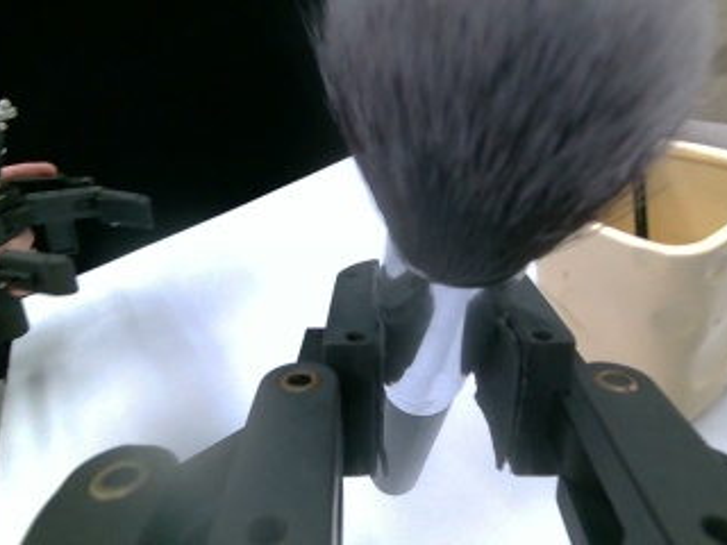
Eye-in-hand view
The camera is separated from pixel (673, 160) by 0.227 metres.
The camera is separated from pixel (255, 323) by 0.381 metres.
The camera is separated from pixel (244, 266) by 0.457 metres.
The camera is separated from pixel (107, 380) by 0.373 metres.
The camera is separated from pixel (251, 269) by 0.452 metres.
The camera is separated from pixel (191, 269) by 0.480 metres.
